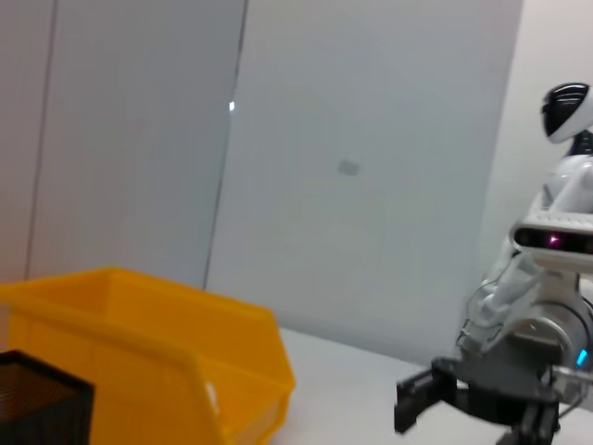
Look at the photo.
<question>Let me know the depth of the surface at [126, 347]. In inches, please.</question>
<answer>16.4 in</answer>
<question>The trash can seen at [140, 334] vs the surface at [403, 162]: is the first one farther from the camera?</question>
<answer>nope</answer>
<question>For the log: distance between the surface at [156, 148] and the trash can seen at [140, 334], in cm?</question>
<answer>34.4 cm</answer>
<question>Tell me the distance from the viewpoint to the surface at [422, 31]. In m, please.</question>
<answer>0.816 m</answer>
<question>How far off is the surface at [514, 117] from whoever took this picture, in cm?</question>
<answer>239.7 cm</answer>
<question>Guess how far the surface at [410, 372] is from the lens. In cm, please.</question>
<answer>77.9 cm</answer>
